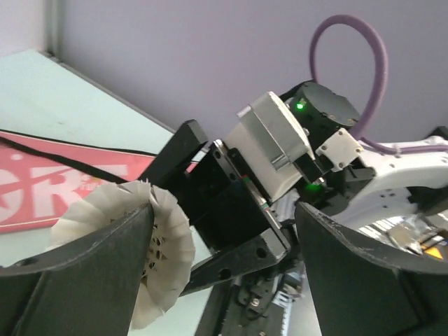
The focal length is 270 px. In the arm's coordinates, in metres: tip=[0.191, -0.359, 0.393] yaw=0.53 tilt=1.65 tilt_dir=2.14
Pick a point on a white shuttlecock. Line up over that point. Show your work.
White shuttlecock: at (164, 245)
Going straight down, the gripper lands: below the picture
Gap right in the picture ~ -0.023 m
Gap up in the picture ~ -0.018 m, ignoring height (the point only appears above the landing spot because of the viewpoint)
Picture right, in the arm's axes = (cos(yaw), sin(yaw)) = (cos(0.53), sin(0.53)) = (0.863, 0.506)
Picture up, in the arm's axes = (-sin(yaw), cos(yaw)) = (-0.506, 0.863)
Move = gap right * picture right + gap up * picture up = -0.023 * (0.863, 0.506) + (-0.018) * (-0.506, 0.863) = (-0.011, -0.027) m
Goal = tip + move = (0.191, -0.359) + (-0.011, -0.027) = (0.180, -0.386) m
Length of the move = sqrt((-0.011)**2 + (-0.027)**2) = 0.029 m
Lined up already (within 0.02 m)? 0.029 >= 0.02, so no
